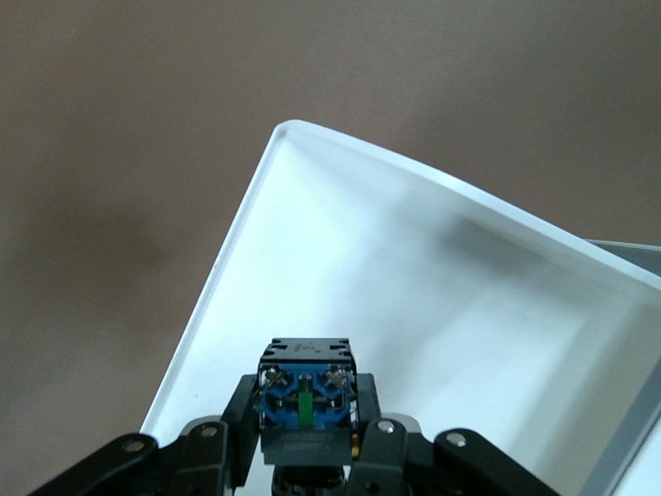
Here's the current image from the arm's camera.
Query: which is deeper the yellow button at [306, 398] or the point at [413, 368]
Answer in a sentence.
Result: Of the yellow button at [306, 398] and the point at [413, 368], the one farther from the camera is the point at [413, 368].
Query: What's the camera's distance to the point at [99, 55]? Answer in a sentence.
Result: The estimated depth of the point at [99, 55] from the camera is 40.2 centimetres.
Query: Can you tell how far the point at [502, 282] is from the camera? Tell me briefly.
Result: The depth at the point at [502, 282] is 36.1 centimetres.
